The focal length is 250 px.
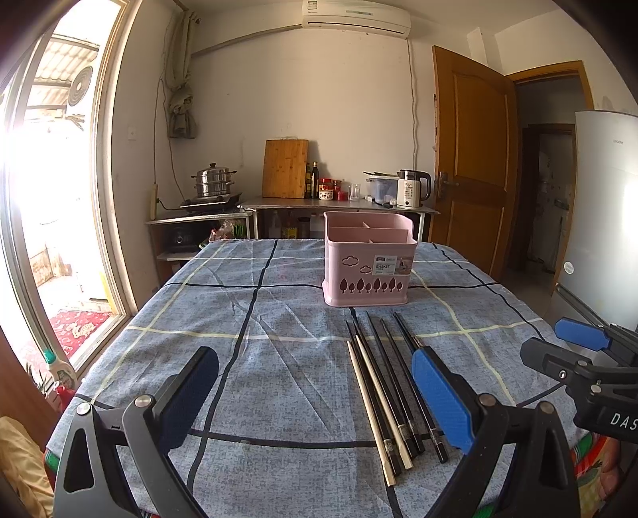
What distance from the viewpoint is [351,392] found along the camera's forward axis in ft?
0.793

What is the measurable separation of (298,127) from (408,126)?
33.05 inches

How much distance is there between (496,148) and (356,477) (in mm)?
1998

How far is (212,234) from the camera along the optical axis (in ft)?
4.741

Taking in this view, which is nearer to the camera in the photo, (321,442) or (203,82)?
(321,442)

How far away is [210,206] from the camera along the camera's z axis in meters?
1.318

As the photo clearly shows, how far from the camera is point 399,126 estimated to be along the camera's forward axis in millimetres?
1519

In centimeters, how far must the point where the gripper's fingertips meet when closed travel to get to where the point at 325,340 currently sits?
19.4

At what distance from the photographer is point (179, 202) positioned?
1.633 meters

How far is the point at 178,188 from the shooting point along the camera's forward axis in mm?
1584

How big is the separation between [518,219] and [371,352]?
3241 millimetres

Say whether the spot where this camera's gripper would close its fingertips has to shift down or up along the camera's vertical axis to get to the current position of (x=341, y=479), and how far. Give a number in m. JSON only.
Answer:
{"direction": "down", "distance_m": 0.128}

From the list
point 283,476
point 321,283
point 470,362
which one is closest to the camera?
point 283,476

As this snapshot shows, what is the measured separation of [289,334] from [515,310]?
1.425ft

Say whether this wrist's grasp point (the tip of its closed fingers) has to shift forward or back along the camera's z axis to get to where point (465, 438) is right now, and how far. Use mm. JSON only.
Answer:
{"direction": "back", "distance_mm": 77}

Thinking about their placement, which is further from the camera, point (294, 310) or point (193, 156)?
point (193, 156)

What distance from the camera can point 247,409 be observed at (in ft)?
0.701

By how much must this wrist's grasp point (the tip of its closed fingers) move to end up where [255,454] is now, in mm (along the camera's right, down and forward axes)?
(-52, 117, 38)

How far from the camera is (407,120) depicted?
1495 mm

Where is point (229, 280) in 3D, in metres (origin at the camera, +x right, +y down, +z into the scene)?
(-0.176, 0.003, 0.478)

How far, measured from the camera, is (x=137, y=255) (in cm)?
122.6

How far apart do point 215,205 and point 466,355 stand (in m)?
1.410

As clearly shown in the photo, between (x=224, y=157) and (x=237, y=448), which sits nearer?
(x=237, y=448)

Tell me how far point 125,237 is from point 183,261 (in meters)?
0.499

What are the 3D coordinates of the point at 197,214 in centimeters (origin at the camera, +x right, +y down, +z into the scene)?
(-70.7, -39.0, 131.3)

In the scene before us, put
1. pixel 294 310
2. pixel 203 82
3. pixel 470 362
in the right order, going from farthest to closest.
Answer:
pixel 203 82 > pixel 294 310 > pixel 470 362

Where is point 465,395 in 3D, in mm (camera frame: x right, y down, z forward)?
(53, 41, 68)
